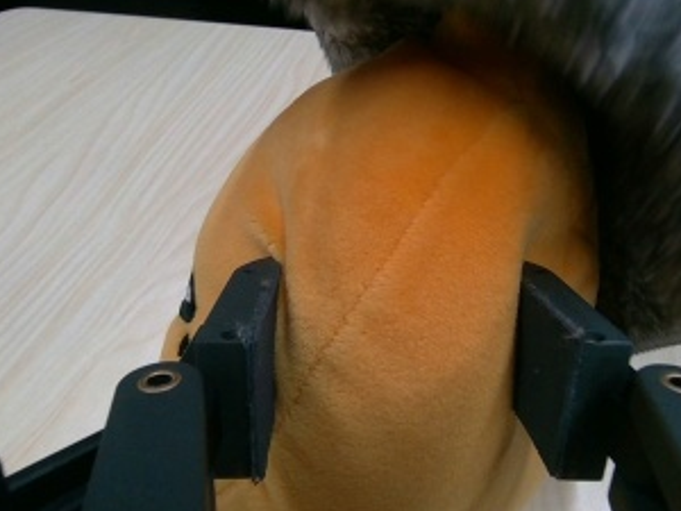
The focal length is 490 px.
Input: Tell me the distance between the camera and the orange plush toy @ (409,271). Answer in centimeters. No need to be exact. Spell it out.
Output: Eight centimetres
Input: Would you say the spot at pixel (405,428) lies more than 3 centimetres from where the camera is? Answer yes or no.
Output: Yes
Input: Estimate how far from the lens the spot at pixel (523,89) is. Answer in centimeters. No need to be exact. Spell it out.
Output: Nine centimetres
